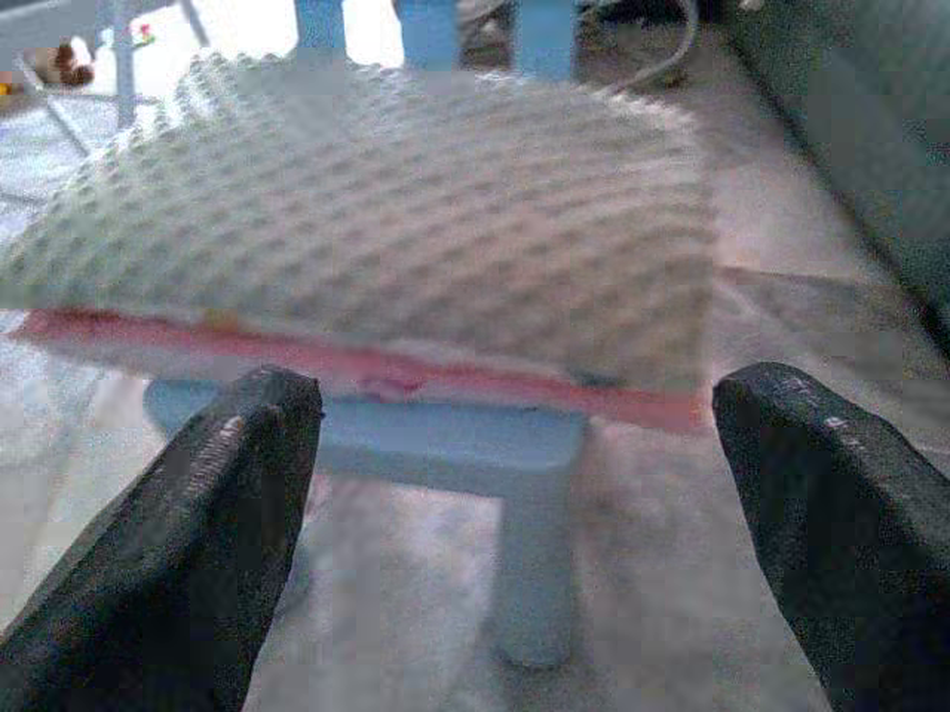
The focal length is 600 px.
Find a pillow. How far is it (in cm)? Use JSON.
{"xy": [386, 206], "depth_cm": 31.7}
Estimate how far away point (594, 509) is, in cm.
64.6
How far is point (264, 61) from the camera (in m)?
0.435
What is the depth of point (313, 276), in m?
0.305
